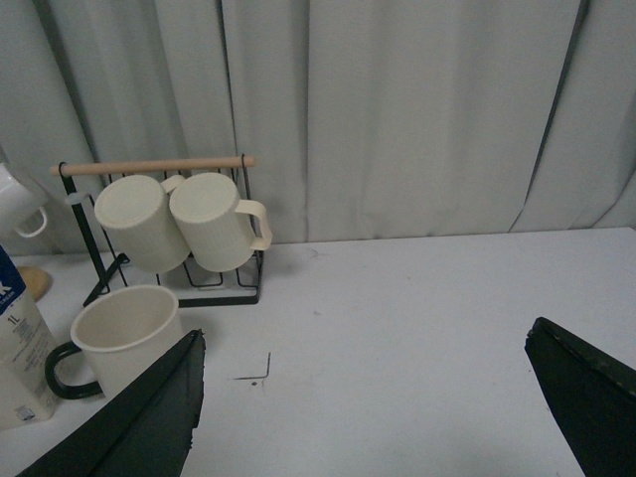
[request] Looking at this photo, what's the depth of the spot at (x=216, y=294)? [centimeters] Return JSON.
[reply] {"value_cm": 54.0}
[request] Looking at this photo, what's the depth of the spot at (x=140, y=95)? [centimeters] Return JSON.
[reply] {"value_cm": 48.8}
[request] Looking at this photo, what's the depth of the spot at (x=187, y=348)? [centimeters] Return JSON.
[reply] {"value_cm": 8.9}
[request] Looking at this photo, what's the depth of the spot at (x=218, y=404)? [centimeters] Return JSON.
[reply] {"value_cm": 39.2}
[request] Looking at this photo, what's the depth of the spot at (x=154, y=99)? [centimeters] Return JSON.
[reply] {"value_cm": 49.6}
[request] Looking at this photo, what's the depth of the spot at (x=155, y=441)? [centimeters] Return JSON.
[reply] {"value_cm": 7.5}
